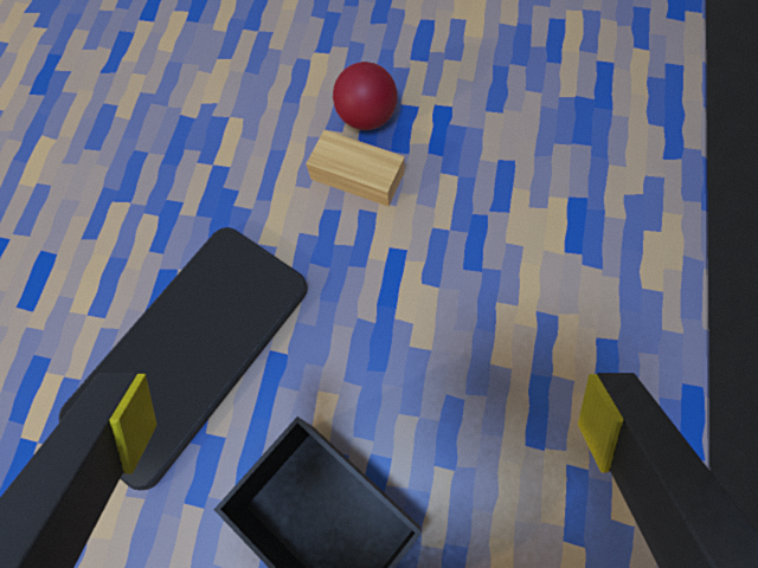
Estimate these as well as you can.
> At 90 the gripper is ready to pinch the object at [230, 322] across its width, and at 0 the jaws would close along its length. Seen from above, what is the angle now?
Approx. 54°.
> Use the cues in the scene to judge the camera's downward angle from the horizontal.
Approx. 70°.
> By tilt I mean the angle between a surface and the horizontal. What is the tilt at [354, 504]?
Approx. 0°.
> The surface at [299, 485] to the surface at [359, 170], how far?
Approx. 177 mm.
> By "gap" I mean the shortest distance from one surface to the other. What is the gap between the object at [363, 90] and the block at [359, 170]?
Approx. 10 mm.
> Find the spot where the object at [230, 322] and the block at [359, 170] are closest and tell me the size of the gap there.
Approx. 54 mm.
